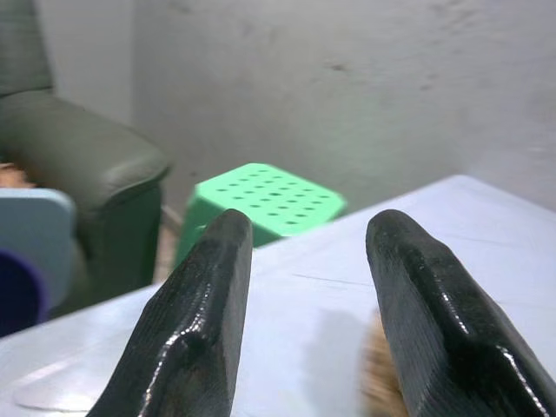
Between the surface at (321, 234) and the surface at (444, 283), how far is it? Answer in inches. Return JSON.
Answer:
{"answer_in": 9.7}
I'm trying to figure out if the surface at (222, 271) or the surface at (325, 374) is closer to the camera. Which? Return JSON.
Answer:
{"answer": "surface at (222, 271)"}
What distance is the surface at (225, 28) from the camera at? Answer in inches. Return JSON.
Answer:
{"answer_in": 39.4}
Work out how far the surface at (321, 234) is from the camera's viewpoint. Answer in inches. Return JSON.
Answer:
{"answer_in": 12.2}
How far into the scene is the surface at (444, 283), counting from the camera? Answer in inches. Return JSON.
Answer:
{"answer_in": 2.5}
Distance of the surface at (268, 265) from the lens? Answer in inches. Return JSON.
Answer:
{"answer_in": 10.0}
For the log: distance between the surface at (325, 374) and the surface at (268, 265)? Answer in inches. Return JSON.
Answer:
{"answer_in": 3.5}
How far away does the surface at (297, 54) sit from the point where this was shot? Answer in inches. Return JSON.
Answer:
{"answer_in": 34.0}
